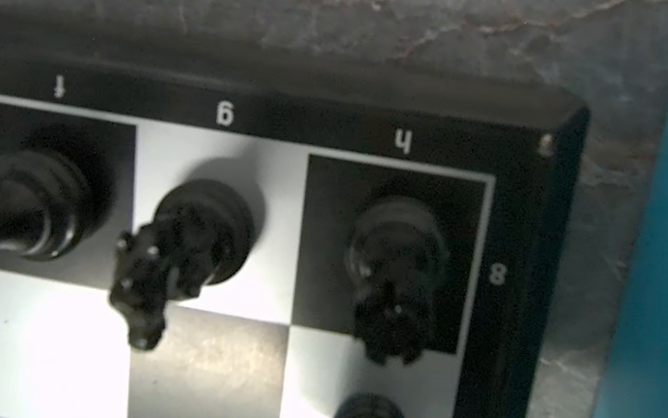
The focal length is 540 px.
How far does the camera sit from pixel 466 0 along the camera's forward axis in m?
0.099

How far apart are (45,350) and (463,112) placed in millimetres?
93

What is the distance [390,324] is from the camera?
0.072 meters

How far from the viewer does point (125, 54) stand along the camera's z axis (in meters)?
0.098

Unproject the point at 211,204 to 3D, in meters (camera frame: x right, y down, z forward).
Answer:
(-0.021, -0.001, 0.094)

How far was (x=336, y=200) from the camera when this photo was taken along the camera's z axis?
0.097 metres

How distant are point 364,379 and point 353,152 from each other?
0.041 metres

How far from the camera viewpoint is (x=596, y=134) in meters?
0.102

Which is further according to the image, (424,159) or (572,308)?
(572,308)

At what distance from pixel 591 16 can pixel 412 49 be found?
3.4 centimetres

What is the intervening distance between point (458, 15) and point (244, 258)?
0.059 meters

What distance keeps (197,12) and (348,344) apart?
68 millimetres

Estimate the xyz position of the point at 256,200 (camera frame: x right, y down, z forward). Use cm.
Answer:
(-1.4, -0.2, 9.9)

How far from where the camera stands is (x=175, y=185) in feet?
0.330

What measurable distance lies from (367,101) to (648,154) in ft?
0.186

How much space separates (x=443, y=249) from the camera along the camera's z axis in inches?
3.54

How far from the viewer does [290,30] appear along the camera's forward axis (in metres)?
0.106

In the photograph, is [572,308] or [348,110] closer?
[348,110]

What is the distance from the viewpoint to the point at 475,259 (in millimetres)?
96

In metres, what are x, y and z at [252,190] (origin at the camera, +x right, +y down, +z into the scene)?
(-0.014, -0.004, 0.099)
